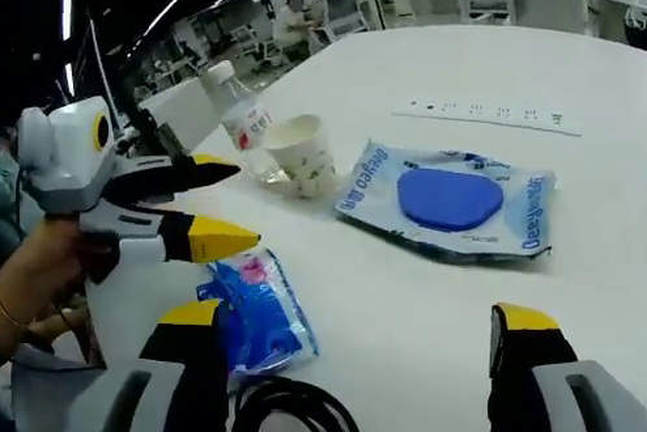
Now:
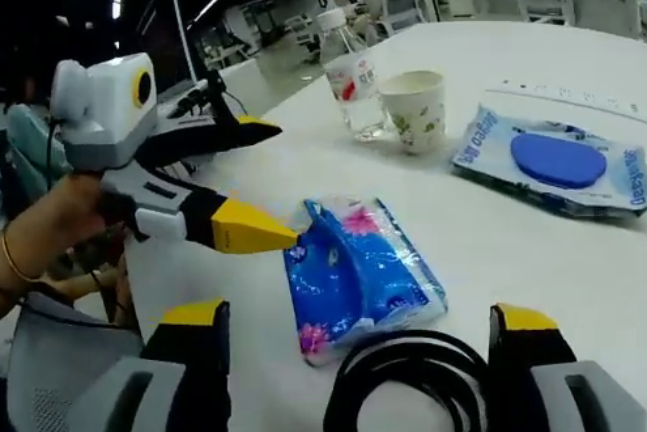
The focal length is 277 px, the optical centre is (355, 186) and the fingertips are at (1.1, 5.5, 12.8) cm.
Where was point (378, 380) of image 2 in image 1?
[269, 408]
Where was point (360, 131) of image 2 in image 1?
[263, 174]
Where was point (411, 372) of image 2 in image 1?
[291, 404]
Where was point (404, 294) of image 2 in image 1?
[283, 339]
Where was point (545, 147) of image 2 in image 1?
[432, 184]
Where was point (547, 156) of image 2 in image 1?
[431, 196]
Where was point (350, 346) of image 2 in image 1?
[242, 382]
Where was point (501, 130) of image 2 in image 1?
[391, 166]
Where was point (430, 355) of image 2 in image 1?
[305, 392]
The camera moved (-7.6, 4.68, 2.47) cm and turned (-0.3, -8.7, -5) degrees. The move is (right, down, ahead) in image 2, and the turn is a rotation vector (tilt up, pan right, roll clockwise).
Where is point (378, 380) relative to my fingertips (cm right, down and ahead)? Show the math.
Match in image 1: (269, 408)
Lens distortion: too large to triangulate
Depth by eye ~ 14.4 cm
Right of the camera ~ 1.5 cm
Down from the camera ~ 12.4 cm
From the fingertips = (right, down, depth) - fingertips = (1.5, 12.4, 14.4) - (1.1, 5.5, 12.8) = (0.4, 6.9, 1.6) cm
If I closed now, would that point be between the fingertips? no
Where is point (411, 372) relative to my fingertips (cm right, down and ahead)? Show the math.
Match in image 1: (291, 404)
Lens distortion: too large to triangulate
Depth by eye ~ 14.2 cm
Right of the camera ~ 3.5 cm
Down from the camera ~ 11.7 cm
From the fingertips = (right, down, depth) - fingertips = (3.5, 11.7, 14.2) - (1.1, 5.5, 12.8) = (2.4, 6.2, 1.4) cm
If I closed now, would that point be between the fingertips? no
